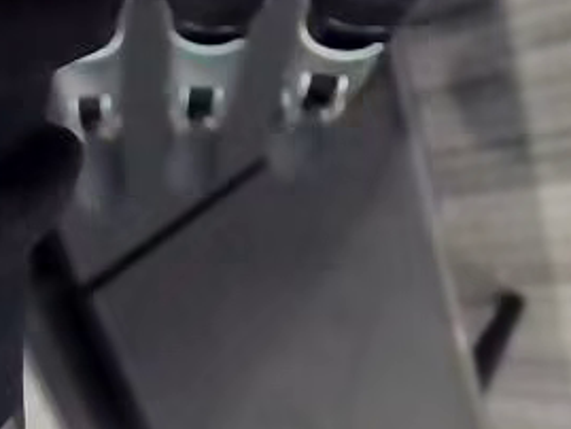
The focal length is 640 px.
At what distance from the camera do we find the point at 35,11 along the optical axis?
0.052 metres

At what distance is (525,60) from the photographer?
0.657m

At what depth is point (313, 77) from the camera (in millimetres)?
152

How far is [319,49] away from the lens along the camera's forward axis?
0.139 metres

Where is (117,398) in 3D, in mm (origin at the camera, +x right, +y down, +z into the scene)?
(-69, 76, 255)

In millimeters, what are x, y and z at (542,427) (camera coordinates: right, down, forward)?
(298, 256, 837)

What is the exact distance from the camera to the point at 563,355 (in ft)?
2.553

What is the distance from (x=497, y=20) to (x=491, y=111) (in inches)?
3.37

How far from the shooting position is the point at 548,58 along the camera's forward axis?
0.647m

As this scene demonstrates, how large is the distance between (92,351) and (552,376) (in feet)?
2.222

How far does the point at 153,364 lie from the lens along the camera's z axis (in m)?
0.272

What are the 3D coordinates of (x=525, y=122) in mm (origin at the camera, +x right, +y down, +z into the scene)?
(219, -86, 681)

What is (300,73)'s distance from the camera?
150 mm

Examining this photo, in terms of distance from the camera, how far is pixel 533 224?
72.2cm
